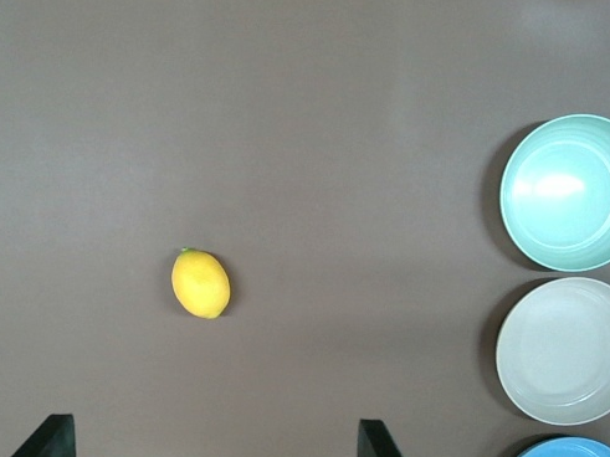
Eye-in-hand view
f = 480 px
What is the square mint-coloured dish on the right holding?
Nothing, and it's round, not square.
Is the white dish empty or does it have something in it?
It's empty.
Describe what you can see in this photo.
A yellow lemon sits on a plain grey-brown surface. Along the right side are three round dishes, one mint green, one white and one blue, all partly cut off by the edge. Two dark gripper fingers show at the bottom.
Give the depth of the lemon at (203, 285) relative to the camera.
approximately 57.8 centimeters
From this photo, how wide is the lemon at (203, 285)?
approximately 7.7 centimeters
